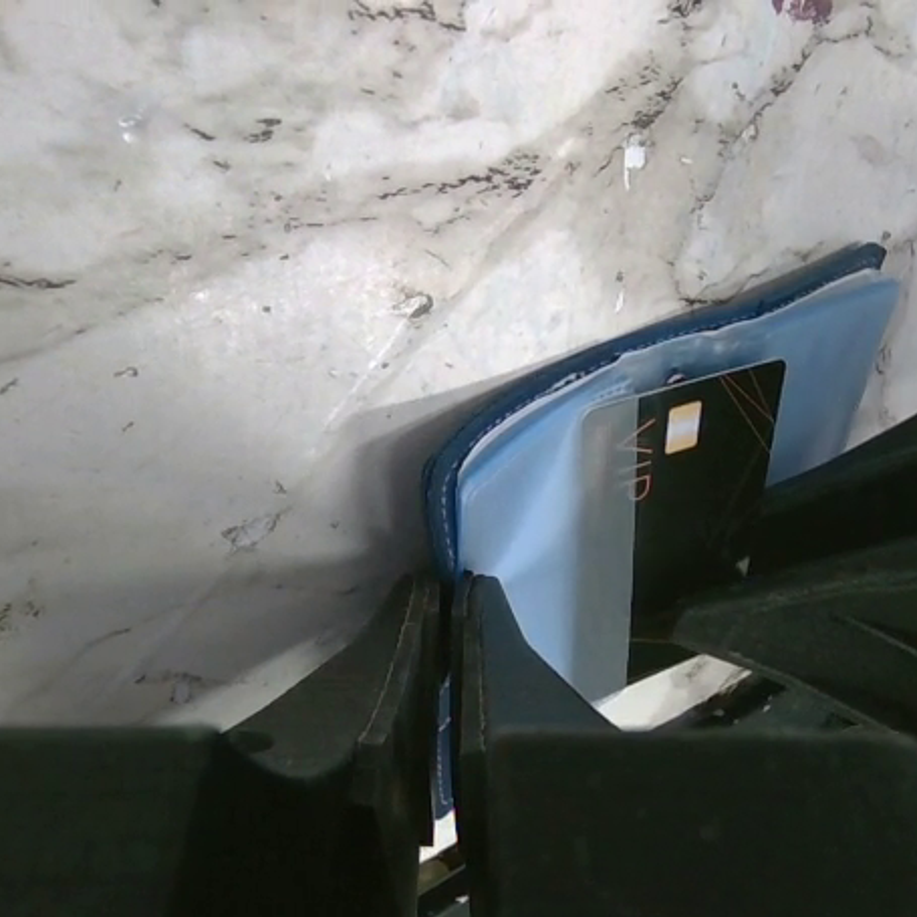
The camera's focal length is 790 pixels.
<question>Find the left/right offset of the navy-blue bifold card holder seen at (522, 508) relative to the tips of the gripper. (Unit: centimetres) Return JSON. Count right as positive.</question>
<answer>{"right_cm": 1.4}</answer>
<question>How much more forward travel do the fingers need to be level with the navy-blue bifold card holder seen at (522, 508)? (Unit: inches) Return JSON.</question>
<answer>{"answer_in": 0.6}</answer>
